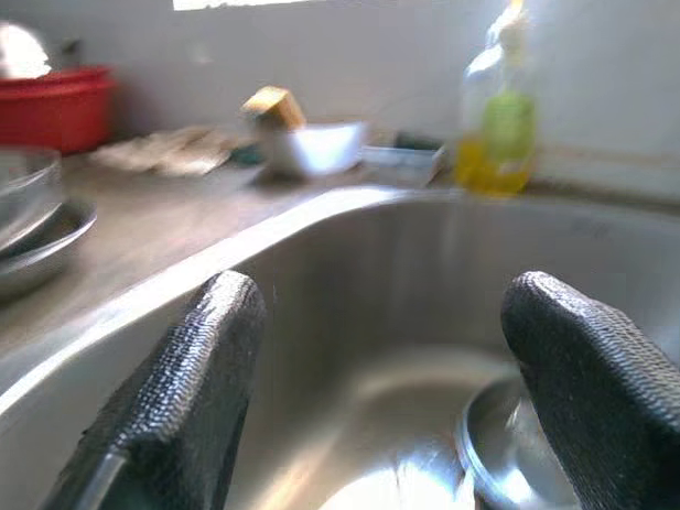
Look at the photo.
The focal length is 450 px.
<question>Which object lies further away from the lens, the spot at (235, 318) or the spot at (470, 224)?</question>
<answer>the spot at (470, 224)</answer>
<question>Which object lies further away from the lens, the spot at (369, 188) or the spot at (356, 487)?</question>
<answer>the spot at (369, 188)</answer>
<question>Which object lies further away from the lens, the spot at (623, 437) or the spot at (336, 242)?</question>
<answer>the spot at (336, 242)</answer>
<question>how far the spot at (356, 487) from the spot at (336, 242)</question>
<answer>209 mm</answer>
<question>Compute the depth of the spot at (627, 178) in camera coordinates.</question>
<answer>419 mm</answer>
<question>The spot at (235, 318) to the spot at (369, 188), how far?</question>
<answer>388 mm</answer>
